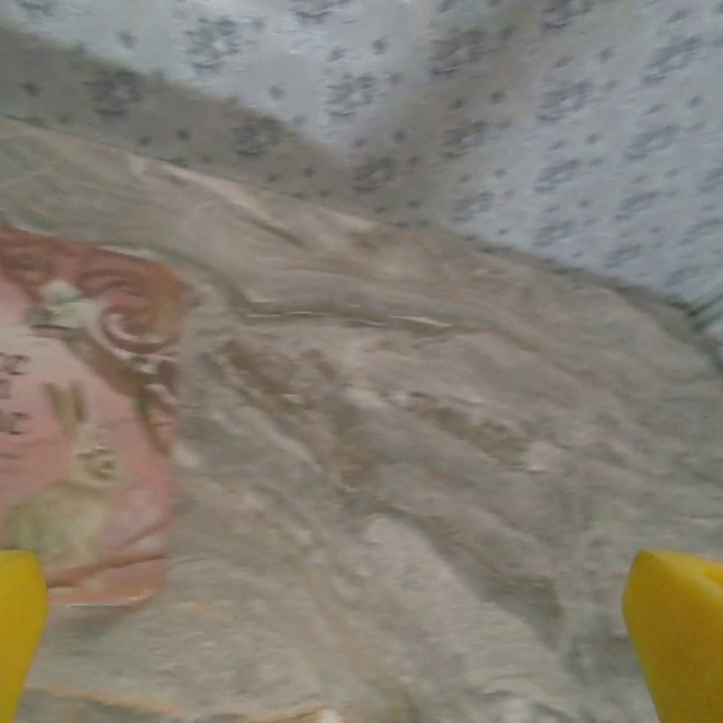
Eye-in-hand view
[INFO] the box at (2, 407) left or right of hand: left
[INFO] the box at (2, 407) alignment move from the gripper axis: 5.5 in left / 2.0 in down
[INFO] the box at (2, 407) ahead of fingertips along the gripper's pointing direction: 5.7 in
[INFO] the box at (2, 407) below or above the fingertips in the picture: above
